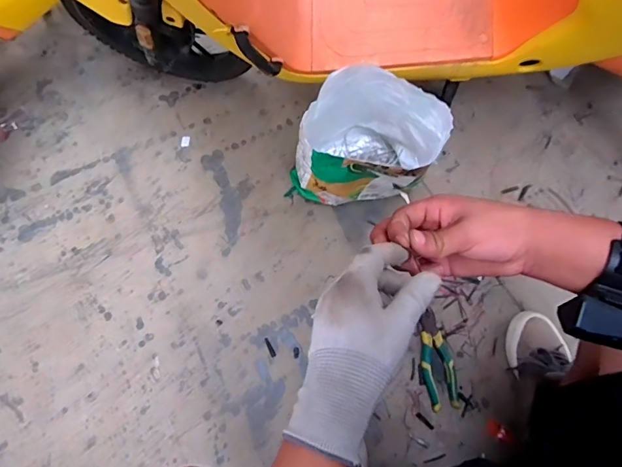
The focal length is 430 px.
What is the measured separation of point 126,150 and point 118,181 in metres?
0.078

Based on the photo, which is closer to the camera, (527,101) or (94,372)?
(94,372)

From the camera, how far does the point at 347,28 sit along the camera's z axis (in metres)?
0.786

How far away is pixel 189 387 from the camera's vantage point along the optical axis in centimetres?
79.6

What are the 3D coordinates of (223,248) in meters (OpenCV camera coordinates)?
(-0.183, 0.032, 0.890)

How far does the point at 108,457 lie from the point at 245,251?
0.442 metres

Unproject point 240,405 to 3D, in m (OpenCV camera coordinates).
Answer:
(-0.130, 0.317, 0.789)

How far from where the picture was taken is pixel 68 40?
3.602ft

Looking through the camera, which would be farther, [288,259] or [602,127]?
[602,127]

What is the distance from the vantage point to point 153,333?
831 mm

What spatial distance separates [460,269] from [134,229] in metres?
0.726

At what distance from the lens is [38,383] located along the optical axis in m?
0.799

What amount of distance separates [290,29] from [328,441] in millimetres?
649

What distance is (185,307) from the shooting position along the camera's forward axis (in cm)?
85.0

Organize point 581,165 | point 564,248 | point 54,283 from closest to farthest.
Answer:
point 564,248 < point 54,283 < point 581,165

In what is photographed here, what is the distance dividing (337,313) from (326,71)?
22.69 inches

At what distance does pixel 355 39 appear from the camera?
788 millimetres

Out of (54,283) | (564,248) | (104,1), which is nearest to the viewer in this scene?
(564,248)

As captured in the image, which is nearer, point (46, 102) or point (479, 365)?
point (479, 365)

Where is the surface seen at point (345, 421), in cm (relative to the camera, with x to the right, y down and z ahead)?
(2.3, 12.6, 28.6)

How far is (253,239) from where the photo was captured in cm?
90.0

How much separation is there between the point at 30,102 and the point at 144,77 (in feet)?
0.887

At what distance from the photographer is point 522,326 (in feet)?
2.669
